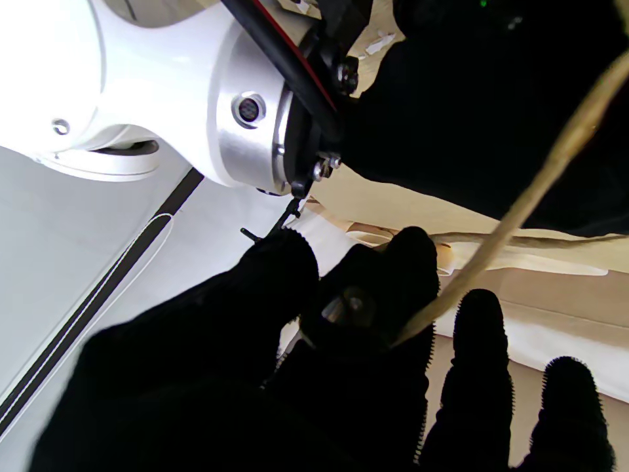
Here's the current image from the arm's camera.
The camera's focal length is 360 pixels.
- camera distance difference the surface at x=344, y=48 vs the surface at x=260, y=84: 2 centimeters
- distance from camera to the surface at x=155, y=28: 12 centimeters
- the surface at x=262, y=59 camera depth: 12 centimeters
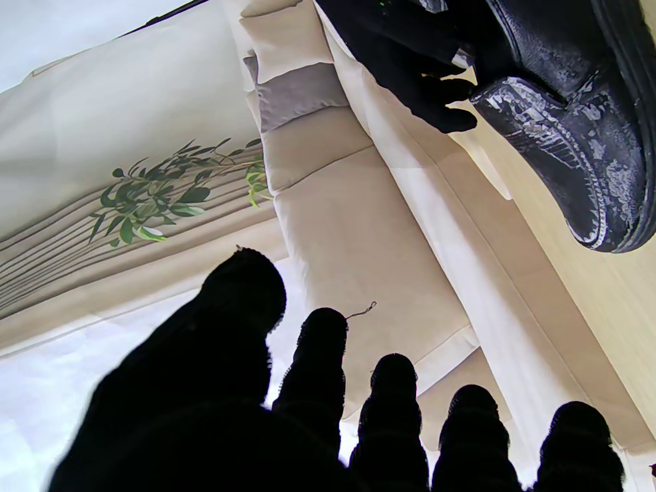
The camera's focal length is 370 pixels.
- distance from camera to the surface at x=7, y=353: 59 centimeters
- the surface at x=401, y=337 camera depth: 50 centimeters
